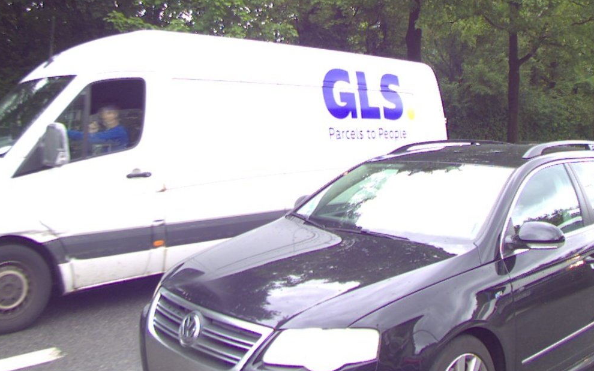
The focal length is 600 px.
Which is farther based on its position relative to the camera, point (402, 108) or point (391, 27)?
point (391, 27)

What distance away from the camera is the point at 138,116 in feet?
18.0

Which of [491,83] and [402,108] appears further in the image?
[491,83]

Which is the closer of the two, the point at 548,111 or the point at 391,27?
the point at 391,27

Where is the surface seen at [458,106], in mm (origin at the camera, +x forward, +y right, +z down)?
(30506, 8179, -3879)

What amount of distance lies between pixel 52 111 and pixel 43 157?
368 mm

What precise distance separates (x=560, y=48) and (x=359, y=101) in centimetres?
1469

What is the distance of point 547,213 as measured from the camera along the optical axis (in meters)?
4.04

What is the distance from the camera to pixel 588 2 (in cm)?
2156

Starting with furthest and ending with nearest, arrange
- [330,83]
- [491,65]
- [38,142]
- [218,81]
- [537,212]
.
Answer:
[491,65]
[330,83]
[218,81]
[38,142]
[537,212]

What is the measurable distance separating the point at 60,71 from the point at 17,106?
1.05 meters

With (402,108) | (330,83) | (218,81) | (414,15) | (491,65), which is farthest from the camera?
(491,65)

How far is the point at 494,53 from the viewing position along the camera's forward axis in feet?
105

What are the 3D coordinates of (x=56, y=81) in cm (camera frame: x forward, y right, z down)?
(528, -220, -91)

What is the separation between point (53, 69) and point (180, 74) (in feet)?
4.10

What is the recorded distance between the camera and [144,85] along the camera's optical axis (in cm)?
597

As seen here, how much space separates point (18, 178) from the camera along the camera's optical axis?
15.3 feet

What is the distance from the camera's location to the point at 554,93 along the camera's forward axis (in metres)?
39.7

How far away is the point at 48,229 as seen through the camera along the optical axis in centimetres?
477

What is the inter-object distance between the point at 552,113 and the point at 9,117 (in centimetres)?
3536

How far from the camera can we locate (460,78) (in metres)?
35.8

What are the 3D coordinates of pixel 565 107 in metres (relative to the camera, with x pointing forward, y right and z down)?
(37.92, 16.70, -4.76)

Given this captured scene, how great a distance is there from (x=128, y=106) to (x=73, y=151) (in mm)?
1629
